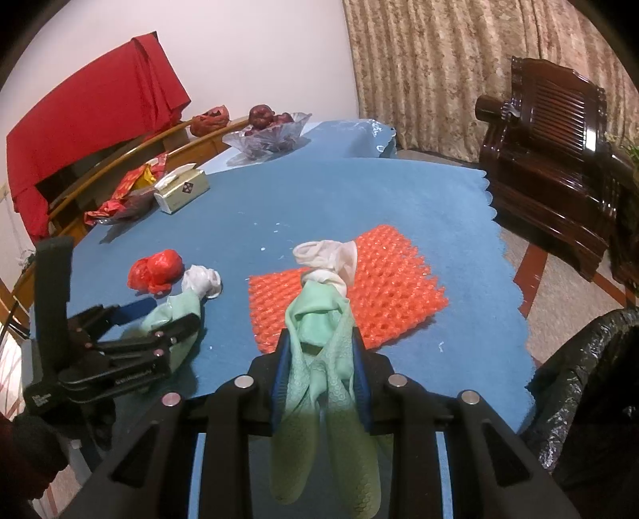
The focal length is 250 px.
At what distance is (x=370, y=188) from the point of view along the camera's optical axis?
0.347 metres

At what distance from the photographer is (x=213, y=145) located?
115.6 cm

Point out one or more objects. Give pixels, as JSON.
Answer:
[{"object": "black-lined bin", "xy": [578, 379]}, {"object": "orange mesh mat", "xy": [391, 290]}]

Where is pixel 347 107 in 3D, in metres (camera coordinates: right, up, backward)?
(0.276, 1.632, -2.036)

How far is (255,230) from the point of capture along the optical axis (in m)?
0.325

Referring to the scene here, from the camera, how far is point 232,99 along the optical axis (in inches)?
53.71

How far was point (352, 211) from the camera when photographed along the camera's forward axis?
1.025 ft

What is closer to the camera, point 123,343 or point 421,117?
point 123,343

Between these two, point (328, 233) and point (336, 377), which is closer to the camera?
point (336, 377)

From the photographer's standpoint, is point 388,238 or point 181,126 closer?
point 388,238

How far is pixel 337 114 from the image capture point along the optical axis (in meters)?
2.009

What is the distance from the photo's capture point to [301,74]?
1576 millimetres

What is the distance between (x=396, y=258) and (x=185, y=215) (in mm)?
433

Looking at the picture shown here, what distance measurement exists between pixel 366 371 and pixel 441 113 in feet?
7.329

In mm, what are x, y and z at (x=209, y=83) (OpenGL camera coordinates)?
(-749, 1294, -1181)

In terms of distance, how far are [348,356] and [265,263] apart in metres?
0.186

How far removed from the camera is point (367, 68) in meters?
1.726

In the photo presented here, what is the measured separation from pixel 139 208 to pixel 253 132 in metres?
0.380
